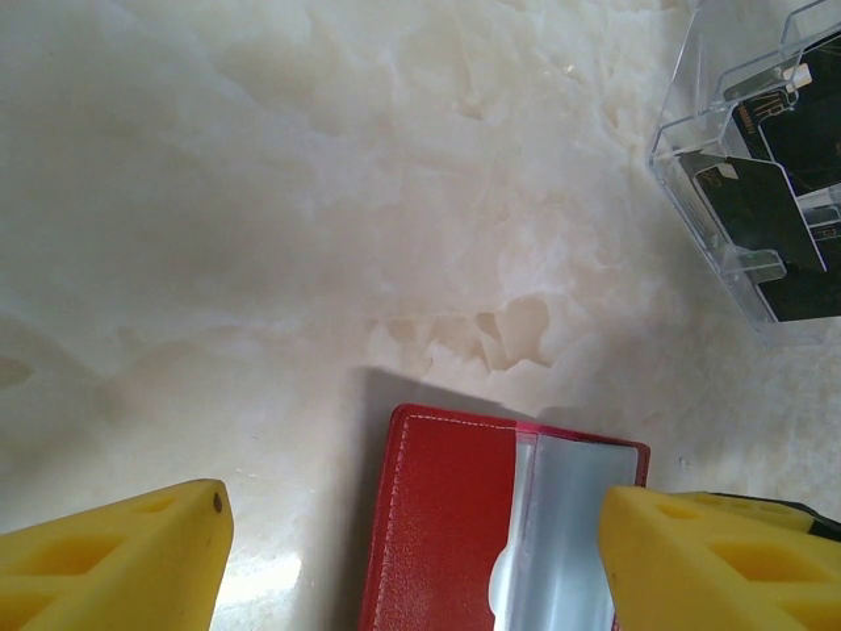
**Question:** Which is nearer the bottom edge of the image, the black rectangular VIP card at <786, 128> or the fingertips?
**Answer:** The fingertips are nearer the bottom of the image than the black rectangular VIP card at <786, 128>.

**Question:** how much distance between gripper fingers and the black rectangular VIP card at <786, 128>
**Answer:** I estimate 255 millimeters.

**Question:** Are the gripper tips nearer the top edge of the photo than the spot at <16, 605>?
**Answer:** Yes.

